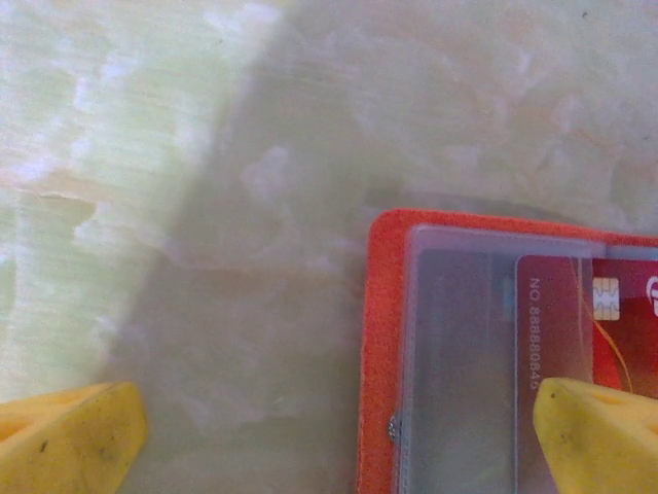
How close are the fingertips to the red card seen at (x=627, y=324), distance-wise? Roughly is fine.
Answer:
8 cm
